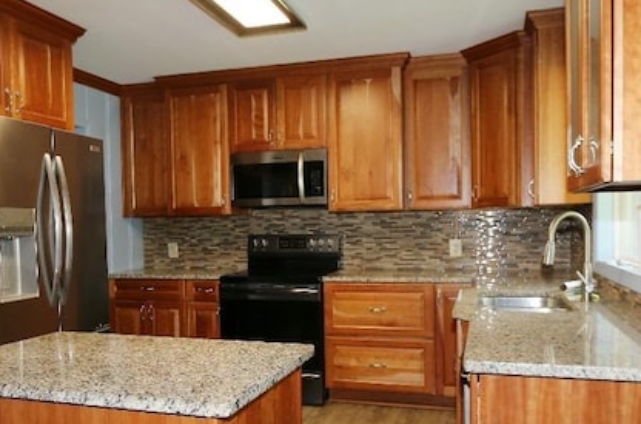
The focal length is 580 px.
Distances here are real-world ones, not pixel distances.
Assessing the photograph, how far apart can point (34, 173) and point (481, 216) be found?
292 centimetres

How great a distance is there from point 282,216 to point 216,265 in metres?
0.69

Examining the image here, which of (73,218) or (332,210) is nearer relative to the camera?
(73,218)

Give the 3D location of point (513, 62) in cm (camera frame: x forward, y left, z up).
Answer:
(361, -115, 89)

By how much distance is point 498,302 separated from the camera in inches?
116

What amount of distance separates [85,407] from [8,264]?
1.61 metres

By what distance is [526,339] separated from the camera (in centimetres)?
175

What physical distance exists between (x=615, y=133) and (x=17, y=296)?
2.43 m

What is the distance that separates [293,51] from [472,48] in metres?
1.13

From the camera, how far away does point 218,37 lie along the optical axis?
3.46 meters

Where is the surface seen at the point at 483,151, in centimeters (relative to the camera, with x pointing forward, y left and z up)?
(381, -103, 38)

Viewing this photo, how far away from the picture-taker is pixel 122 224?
4.62 metres

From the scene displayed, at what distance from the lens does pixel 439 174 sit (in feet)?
13.1

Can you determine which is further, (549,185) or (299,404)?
(549,185)

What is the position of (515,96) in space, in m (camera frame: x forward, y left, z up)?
(3.61, -1.16, 0.69)

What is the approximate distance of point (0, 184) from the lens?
8.07 feet

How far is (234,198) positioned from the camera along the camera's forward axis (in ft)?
14.0

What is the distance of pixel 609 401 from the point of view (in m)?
1.39

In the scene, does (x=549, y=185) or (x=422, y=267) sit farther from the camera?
(x=422, y=267)

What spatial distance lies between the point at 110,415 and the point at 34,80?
7.54 ft

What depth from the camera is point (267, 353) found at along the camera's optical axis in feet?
5.13

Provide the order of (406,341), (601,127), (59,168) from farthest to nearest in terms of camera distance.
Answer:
(406,341)
(59,168)
(601,127)

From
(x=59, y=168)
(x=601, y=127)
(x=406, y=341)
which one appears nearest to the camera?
(x=601, y=127)
